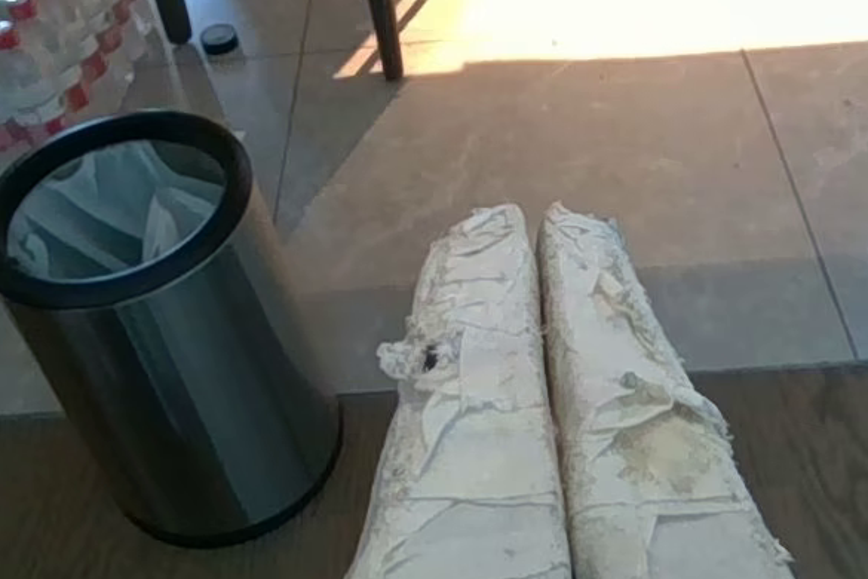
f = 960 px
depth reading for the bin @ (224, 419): 75.1cm.
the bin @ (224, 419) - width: 19.8cm.
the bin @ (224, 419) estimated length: 37.8cm.
